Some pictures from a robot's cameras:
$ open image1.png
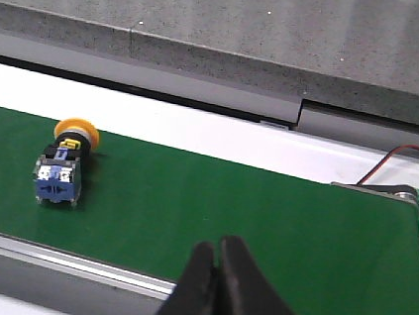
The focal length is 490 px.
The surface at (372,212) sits 0.42 m from the camera.
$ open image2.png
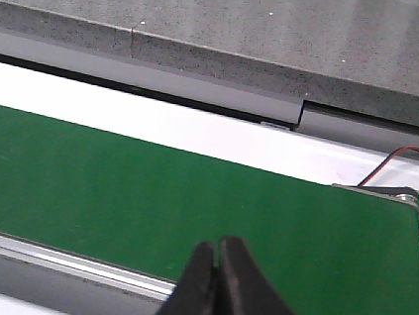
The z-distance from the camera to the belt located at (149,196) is 0.41 m.
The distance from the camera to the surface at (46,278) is 0.37 m.
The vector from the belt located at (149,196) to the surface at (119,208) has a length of 0.03 m.
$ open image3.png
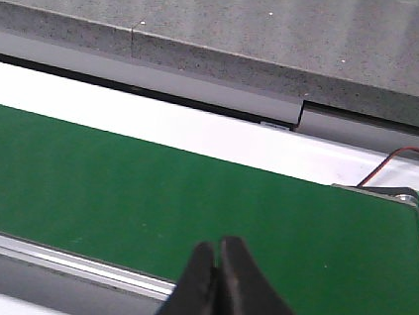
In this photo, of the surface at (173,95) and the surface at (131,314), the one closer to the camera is the surface at (131,314).
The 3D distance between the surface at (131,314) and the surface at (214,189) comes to 0.12 m.
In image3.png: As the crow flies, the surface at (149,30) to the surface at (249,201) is 0.29 m.
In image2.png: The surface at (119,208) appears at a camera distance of 0.39 m.
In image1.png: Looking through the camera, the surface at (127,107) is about 0.64 m away.
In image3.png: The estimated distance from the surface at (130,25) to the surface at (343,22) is 0.31 m.
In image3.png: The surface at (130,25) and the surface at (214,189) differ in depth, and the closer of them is the surface at (214,189).
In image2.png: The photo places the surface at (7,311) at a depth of 0.39 m.
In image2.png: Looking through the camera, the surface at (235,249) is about 0.11 m away.
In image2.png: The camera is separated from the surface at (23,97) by 0.63 m.
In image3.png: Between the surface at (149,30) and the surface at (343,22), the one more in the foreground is the surface at (149,30).
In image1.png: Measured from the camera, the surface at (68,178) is 0.37 m away.
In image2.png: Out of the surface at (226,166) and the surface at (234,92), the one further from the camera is the surface at (234,92).
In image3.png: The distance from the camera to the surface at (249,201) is 0.41 m.
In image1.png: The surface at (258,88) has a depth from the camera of 0.61 m.
